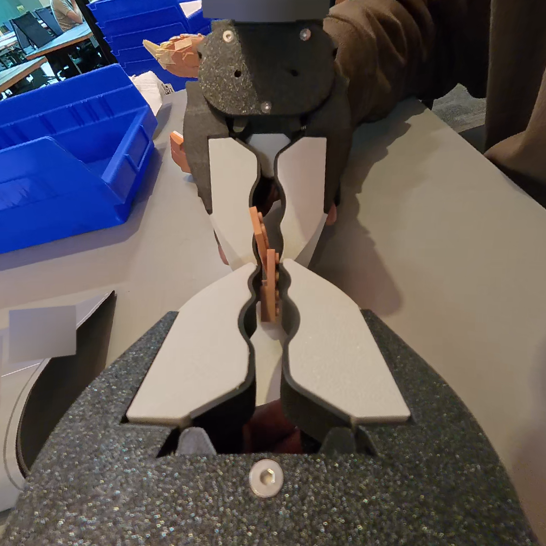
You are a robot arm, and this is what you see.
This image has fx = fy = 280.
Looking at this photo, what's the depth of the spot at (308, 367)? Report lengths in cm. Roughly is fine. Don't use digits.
seven centimetres

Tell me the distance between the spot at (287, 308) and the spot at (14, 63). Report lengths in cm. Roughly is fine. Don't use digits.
six hundred seventy-five centimetres

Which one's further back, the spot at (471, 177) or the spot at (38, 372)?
the spot at (471, 177)

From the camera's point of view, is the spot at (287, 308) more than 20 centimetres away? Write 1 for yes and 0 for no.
0

